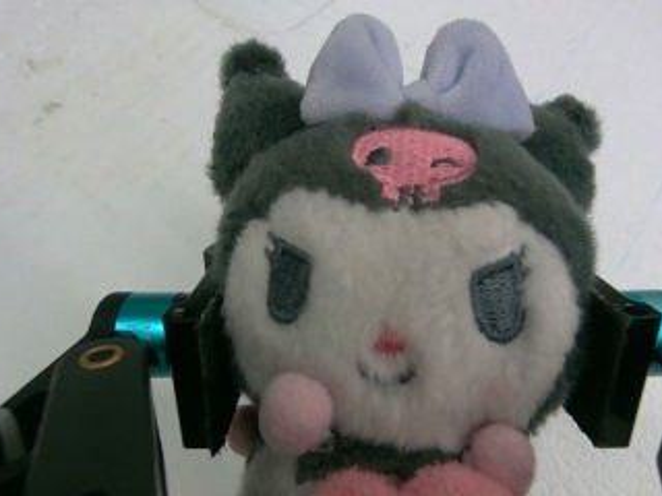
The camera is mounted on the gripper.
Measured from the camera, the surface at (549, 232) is 62 mm away.
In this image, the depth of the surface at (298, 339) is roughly 62 mm.
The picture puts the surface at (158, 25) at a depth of 248 mm.
